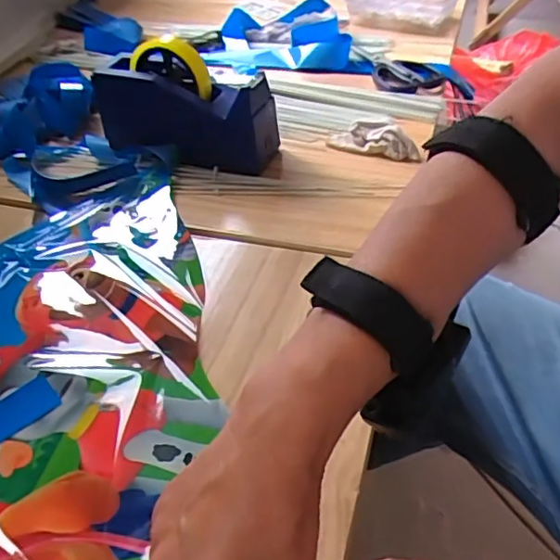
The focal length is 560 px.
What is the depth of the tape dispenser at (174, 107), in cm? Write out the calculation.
Opposite edges: (91, 82), (277, 122)
Actual size ≈ 21.4 cm
Size in pixels = √((277 − 91)² + (122 − 82)²) = 190 px
Depth = focal length × actual size / size in pixels = 560 × 21.4 / 190 = 63.1 cm
